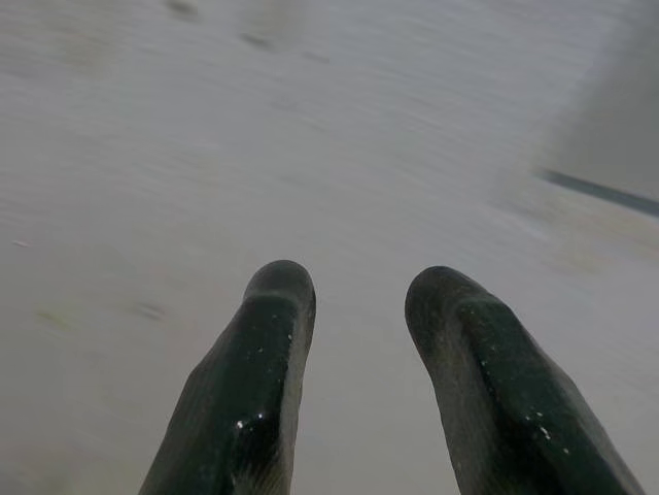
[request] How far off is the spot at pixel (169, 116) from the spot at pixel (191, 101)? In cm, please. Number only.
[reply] 1.5
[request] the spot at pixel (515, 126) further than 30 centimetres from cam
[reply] No
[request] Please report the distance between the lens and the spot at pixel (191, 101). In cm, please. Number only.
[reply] 21.2
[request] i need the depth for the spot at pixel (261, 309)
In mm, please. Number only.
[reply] 71
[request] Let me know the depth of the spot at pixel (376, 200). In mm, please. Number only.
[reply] 230
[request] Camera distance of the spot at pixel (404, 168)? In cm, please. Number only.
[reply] 21.8
